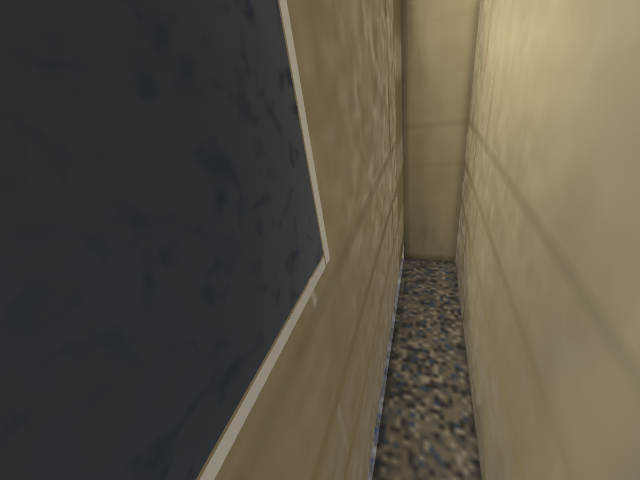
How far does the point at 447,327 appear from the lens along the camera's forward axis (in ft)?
4.16

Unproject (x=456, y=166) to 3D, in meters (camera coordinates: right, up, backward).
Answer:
(0.697, 0.375, -1.412)

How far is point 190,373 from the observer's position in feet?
0.54

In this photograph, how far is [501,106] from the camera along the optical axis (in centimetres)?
71.1

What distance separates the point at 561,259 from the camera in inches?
14.65

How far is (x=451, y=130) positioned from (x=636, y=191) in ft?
4.11

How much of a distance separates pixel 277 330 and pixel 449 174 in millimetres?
1444

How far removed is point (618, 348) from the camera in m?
0.26

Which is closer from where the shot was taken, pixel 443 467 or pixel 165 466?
pixel 165 466

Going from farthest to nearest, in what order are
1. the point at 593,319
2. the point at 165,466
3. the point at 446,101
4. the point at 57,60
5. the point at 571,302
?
the point at 446,101 > the point at 571,302 > the point at 593,319 > the point at 165,466 > the point at 57,60

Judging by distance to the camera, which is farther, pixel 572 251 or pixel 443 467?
pixel 443 467

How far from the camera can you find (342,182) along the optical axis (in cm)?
44.8

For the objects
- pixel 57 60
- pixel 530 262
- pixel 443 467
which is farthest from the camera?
pixel 443 467

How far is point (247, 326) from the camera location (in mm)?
217

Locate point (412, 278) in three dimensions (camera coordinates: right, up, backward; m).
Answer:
(0.536, -0.223, -1.602)

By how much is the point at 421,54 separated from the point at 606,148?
120.0 cm

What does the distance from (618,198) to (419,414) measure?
96.2 cm

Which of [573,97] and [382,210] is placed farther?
[382,210]

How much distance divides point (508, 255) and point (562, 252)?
0.26m

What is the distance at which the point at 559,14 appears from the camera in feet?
1.32

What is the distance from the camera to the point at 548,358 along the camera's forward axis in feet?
1.31

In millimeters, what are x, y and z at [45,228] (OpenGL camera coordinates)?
(-99, 4, -100)

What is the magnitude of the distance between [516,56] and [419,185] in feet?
3.07
